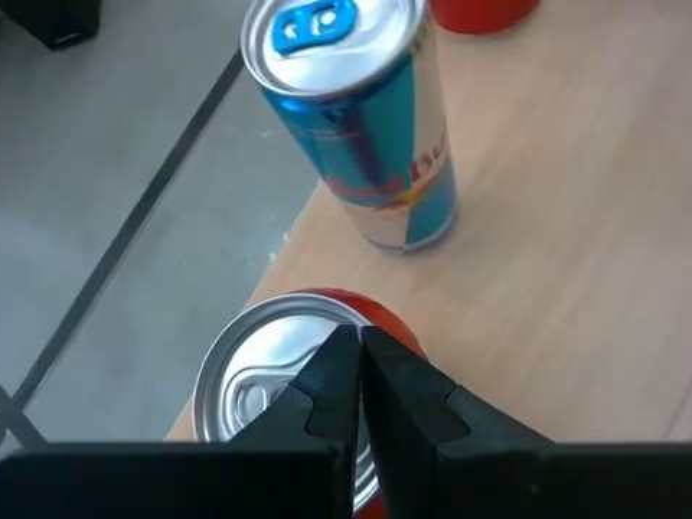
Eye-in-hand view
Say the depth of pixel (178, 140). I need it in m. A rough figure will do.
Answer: 1.62 meters
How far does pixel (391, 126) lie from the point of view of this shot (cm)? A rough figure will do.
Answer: 13 centimeters
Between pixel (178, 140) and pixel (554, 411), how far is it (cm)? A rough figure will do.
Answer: 165 centimeters
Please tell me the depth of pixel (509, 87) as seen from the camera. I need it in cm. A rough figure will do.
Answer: 25 centimeters
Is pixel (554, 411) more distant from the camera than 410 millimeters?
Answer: no
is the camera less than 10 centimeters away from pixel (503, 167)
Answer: no
